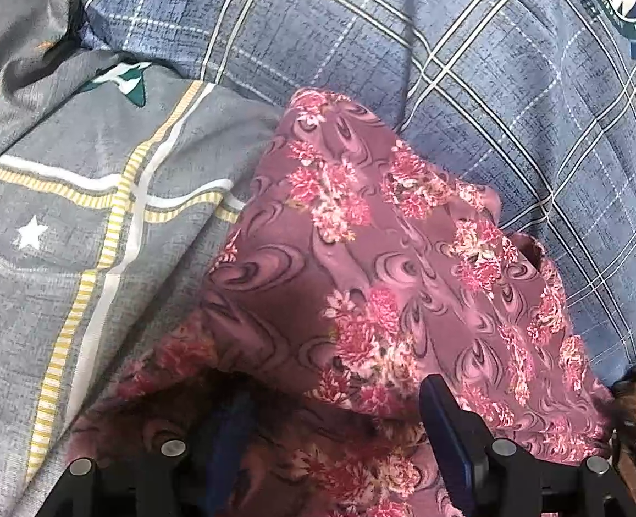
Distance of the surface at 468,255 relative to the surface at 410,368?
10.8 cm

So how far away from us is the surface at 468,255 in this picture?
20.8 cm

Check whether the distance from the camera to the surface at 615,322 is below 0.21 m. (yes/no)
no

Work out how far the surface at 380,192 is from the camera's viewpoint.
18.6 cm

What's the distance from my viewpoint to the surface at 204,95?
18.9 cm

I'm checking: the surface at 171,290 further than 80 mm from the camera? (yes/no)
yes

